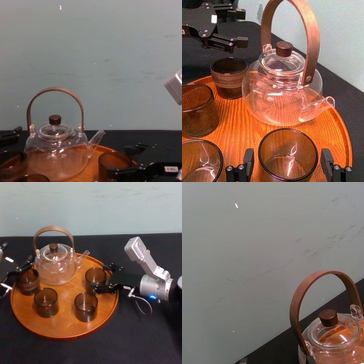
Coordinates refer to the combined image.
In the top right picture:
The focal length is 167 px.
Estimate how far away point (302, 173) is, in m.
0.219
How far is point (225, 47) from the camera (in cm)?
27.6
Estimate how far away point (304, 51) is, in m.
0.533
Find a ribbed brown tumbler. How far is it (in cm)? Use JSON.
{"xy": [228, 78], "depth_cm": 30.0}
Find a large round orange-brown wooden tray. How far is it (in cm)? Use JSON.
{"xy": [338, 139], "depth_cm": 27.2}
